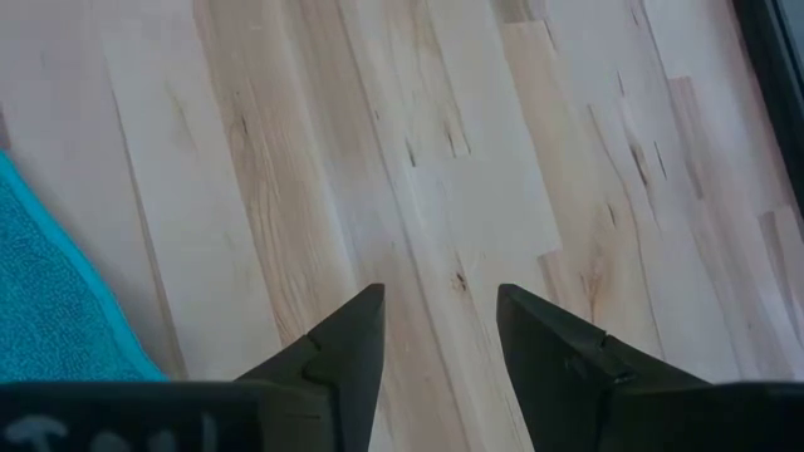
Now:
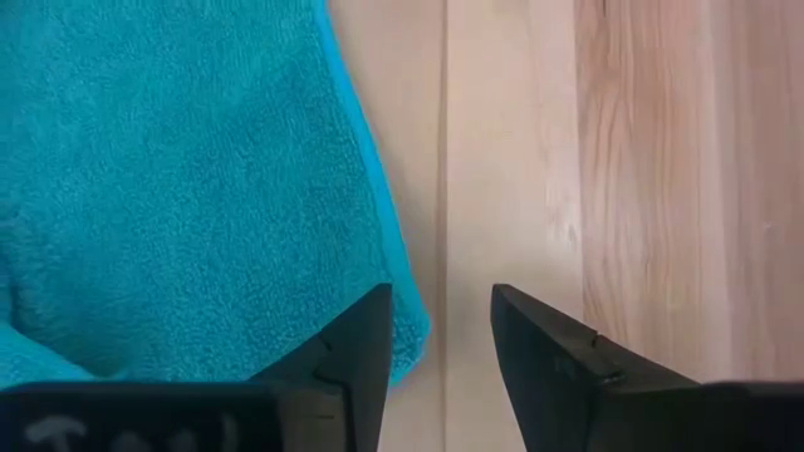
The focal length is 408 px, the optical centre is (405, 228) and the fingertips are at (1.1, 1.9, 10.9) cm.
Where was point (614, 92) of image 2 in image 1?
[265, 186]
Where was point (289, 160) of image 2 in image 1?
[10, 295]
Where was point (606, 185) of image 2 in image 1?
[274, 250]
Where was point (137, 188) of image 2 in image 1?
out of view
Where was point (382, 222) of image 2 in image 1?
[112, 322]
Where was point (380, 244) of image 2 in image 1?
[113, 339]
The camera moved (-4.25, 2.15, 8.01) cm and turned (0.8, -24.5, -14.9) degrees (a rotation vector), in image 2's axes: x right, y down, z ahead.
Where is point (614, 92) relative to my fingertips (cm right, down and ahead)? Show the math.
In image 1: (265, 186)
Lens distortion: small
Corrected for the turn = (265, 186) rotated by (-0.8, 24.5, 14.9) degrees = (457, 183)
Disparity in x = 457 - 614 = -157 px
Pixels from centre = 457 - 405 = 52 px
Depth = (focal length * move right - pixels from centre * move ahead) / disparity = (408 * (-4.25) - 52 * 8.01) / (-157) = (-1734 - 416.52) / (-157) = -2150.52 / (-157) = 13.7 cm
Right of the camera = (x - centre x) * depth / focal length = (614 - 405) * 13.7 / 408 = 7.0 cm
Down from the camera = (y - centre y) * depth / focal length = (92 - 228) * 13.7 / 408 = -4.6 cm
Offset = (right, down, depth) - fingertips = (7.0, -4.6, 13.7) - (1.1, 1.9, 10.9) = (5.9, -6.5, 2.8) cm
If I closed now, would that point be between the fingertips? no
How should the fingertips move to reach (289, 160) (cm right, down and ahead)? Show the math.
In image 1: (10, 295)
Lens distortion: small
Corrected for the turn = (10, 295) rotated by (-0.8, 24.5, 14.9) degrees = (255, 224)
Disparity in y = 224 - 160 = 64 px
Pixels from centre = 224 - 228 = -4 px
Depth = (focal length * move down - pixels from centre * move ahead) / disparity = (408 * 2.15 - (-4) * 8.01) / 64 = (877.2 - (-32.04)) / 64 = 909.24 / 64 = 14.2 cm
Right of the camera = (x - centre x) * depth / focal length = (289 - 405) * 14.2 / 408 = -4.0 cm
Down from the camera = (y - centre y) * depth / focal length = (160 - 228) * 14.2 / 408 = -2.4 cm
Offset = (right, down, depth) - fingertips = (-4.0, -2.4, 14.2) - (1.1, 1.9, 10.9) = (-5.1, -4.3, 3.3) cm
If I closed now, would that point be between the fingertips? no
